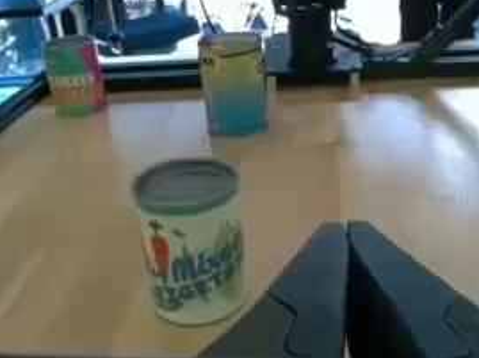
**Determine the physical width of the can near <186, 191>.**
Just about 5.8 cm.

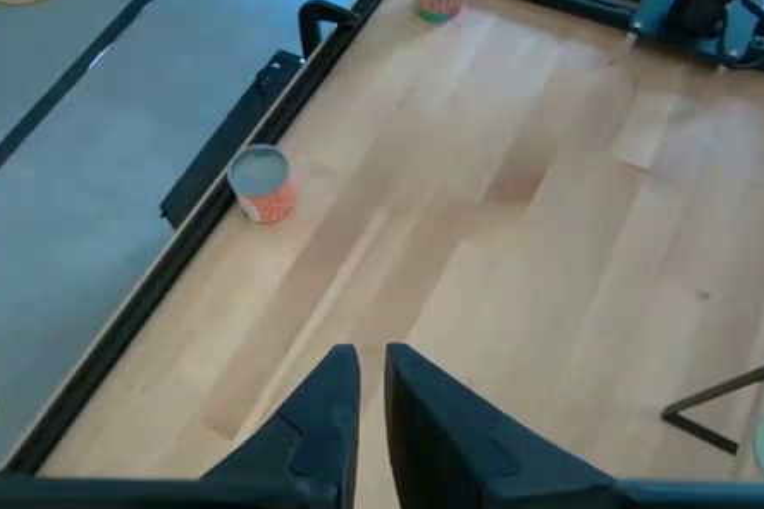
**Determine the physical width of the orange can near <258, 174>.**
Just about 5.9 cm.

